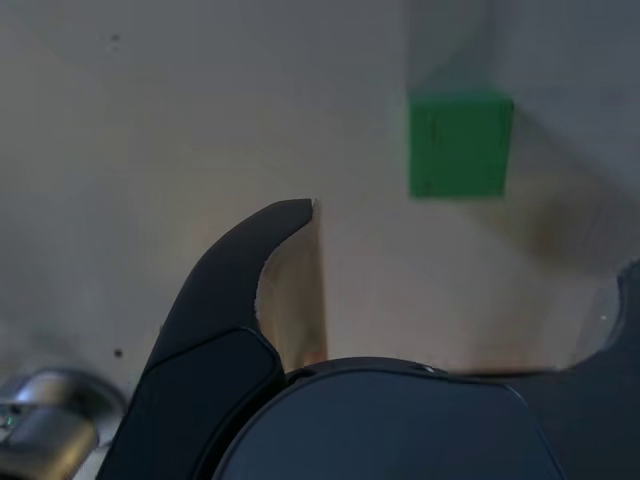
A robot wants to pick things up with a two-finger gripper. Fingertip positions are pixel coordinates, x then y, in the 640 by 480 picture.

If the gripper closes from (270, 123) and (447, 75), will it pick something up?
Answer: No

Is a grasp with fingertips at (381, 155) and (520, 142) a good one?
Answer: Yes

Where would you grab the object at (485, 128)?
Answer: [[383, 138], [520, 130]]

